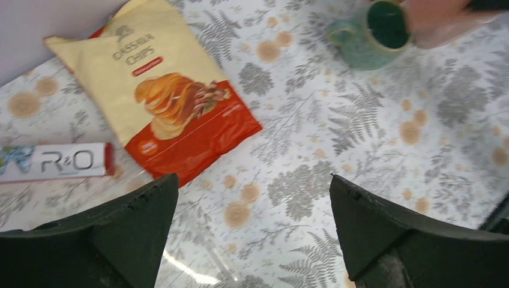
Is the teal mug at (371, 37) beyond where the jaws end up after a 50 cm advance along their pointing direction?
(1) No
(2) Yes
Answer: (1) No
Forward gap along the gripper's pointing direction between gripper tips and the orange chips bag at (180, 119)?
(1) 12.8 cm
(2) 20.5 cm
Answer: (2) 20.5 cm
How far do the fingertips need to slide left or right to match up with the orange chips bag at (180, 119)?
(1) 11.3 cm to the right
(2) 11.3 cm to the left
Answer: (2) 11.3 cm to the left
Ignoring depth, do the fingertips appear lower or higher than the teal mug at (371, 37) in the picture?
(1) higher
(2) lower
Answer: (2) lower
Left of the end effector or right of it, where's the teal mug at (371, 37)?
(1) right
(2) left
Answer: (1) right
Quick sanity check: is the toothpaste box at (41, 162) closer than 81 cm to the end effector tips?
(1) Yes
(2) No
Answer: (1) Yes
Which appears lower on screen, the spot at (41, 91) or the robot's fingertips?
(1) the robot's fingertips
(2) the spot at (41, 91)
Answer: (1) the robot's fingertips
